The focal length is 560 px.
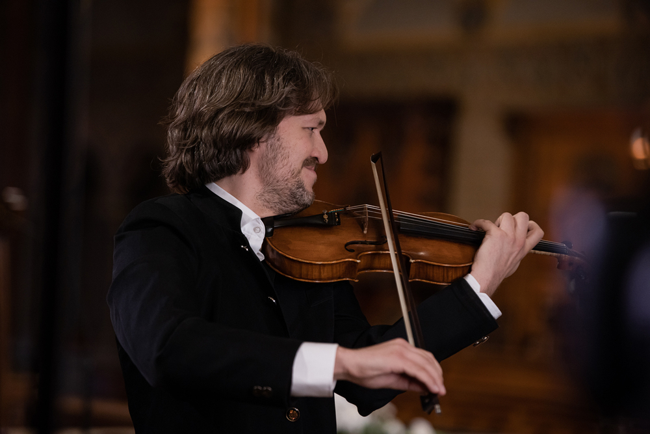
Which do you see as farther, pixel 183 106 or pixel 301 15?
pixel 301 15

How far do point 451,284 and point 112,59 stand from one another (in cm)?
706

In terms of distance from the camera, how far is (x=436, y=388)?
92 cm

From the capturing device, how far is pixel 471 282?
143 cm

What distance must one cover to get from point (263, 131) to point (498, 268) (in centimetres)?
72

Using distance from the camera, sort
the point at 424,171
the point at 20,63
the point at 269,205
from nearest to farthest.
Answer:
1. the point at 269,205
2. the point at 20,63
3. the point at 424,171

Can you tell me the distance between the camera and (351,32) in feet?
24.1

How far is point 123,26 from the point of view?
7297 mm

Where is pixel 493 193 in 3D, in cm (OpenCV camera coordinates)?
(204, -28, 682)

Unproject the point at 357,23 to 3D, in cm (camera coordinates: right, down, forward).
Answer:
(42, -251, 729)

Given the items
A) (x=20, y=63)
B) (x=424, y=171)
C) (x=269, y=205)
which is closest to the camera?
(x=269, y=205)

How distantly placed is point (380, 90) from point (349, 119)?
56cm

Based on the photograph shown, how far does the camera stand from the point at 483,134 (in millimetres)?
6898

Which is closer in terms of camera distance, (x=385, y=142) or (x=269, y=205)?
(x=269, y=205)

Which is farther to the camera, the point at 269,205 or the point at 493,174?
the point at 493,174

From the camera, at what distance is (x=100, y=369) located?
6145mm

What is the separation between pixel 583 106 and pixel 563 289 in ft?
6.95

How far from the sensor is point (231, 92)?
153 cm

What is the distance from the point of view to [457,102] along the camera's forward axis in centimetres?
699

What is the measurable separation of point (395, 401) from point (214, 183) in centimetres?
430

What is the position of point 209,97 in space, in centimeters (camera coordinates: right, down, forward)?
(-32, -33, 155)

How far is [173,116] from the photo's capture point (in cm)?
172

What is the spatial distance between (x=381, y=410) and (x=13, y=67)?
17.4 ft
